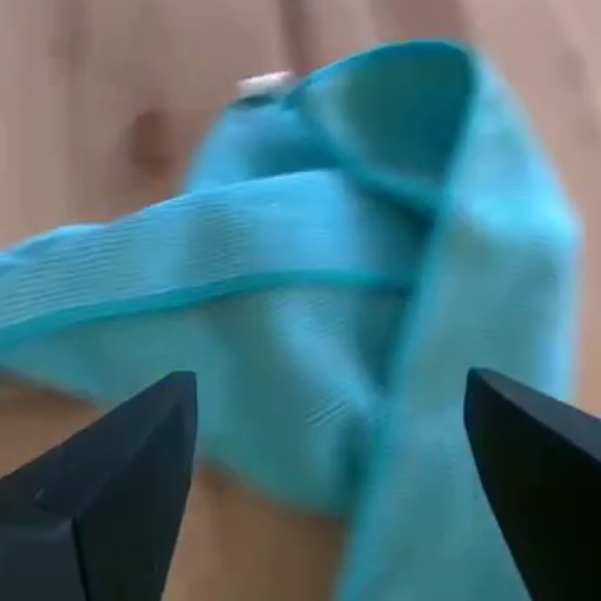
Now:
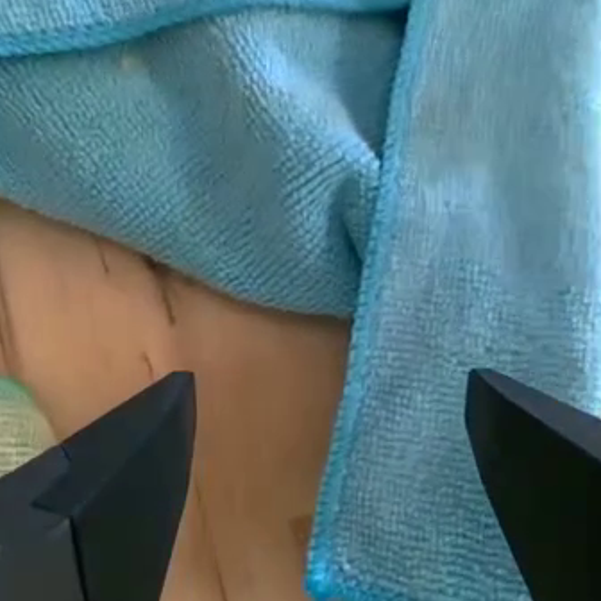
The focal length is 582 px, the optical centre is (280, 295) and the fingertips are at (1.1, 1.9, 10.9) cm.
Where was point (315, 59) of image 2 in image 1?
[334, 323]
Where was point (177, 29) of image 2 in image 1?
[233, 297]
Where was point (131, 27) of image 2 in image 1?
[199, 296]
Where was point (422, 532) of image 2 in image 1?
out of view
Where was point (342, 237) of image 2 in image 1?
[346, 461]
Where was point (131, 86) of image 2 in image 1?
[196, 336]
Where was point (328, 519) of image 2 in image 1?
out of view
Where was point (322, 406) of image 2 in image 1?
[324, 586]
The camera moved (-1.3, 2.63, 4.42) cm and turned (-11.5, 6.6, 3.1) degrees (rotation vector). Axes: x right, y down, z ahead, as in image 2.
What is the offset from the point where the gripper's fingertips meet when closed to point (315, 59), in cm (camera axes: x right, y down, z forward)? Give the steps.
Same point in image 1: (334, 323)
Lens distortion: small
Without the rotation = (334, 323) rotated by (11.5, -6.6, -3.1) degrees = (265, 204)
Parallax in y = 204 − 59 = 145 px
Pixels from centre = 204 − 295 = -91 px
Depth = (focal length × move down − pixels from centre × move ahead) ÷ parallax = (582 × 2.63 − (-91) × 4.42) ÷ 145 = (1530.66 − (-402.22)) ÷ 145 = 1932.88 ÷ 145 = 13.3 cm
Right of the camera = (x − centre x) × depth ÷ focal length = (315 − 280) × 13.3 ÷ 582 = 0.8 cm
Down from the camera = (y − centre y) × depth ÷ focal length = (59 − 295) × 13.3 ÷ 582 = -5.4 cm
From the fingertips = (right, down, depth) − fingertips = (0.8, -5.4, 13.3) − (1.1, 1.9, 10.9) = (-0.3, -7.3, 2.4) cm
Between the fingers? no
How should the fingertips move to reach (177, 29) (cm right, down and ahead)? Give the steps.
Same point in image 1: (233, 297)
Lens distortion: small
Without the rotation = (233, 297) rotated by (11.5, -6.6, -3.1) degrees = (160, 182)
Parallax in y = 182 − 29 = 153 px
Pixels from centre = 182 − 295 = -113 px
Depth = (focal length × move down − pixels from centre × move ahead) ÷ parallax = (582 × 2.63 − (-113) × 4.42) ÷ 153 = (1530.66 − (-499.46)) ÷ 153 = 2030.12 ÷ 153 = 13.3 cm
Right of the camera = (x − centre x) × depth ÷ focal length = (177 − 280) × 13.3 ÷ 582 = -2.4 cm
Down from the camera = (y − centre y) × depth ÷ focal length = (29 − 295) × 13.3 ÷ 582 = -6.1 cm
From the fingertips = (right, down, depth) − fingertips = (-2.4, -6.1, 13.3) − (1.1, 1.9, 10.9) = (-3.5, -8.0, 2.4) cm
Between the fingers? no
